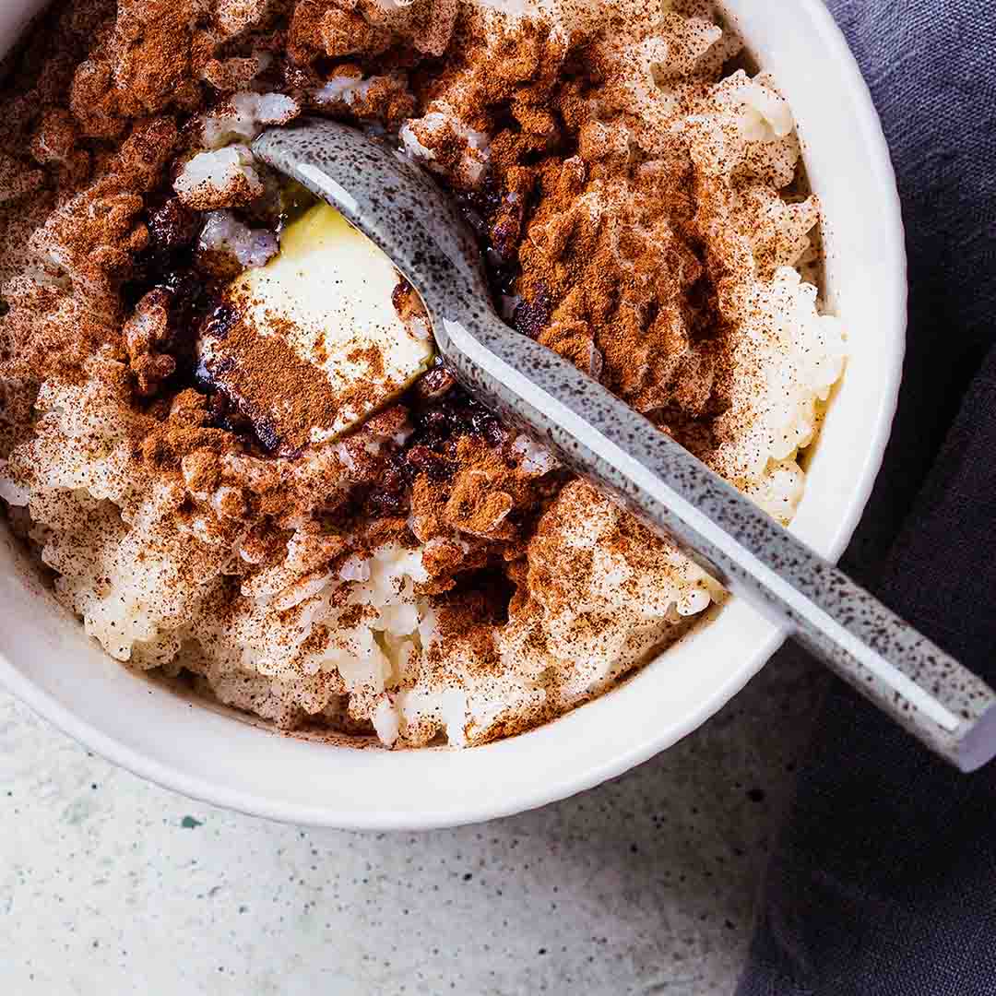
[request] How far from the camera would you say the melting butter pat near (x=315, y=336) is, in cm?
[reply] 25.5 cm
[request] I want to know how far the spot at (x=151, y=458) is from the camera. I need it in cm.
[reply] 25.0 cm
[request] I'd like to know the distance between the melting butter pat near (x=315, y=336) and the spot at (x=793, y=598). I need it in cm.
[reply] 7.8 cm
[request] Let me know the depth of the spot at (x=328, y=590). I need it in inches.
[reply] 10.0 in
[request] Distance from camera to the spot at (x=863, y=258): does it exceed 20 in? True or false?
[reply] false
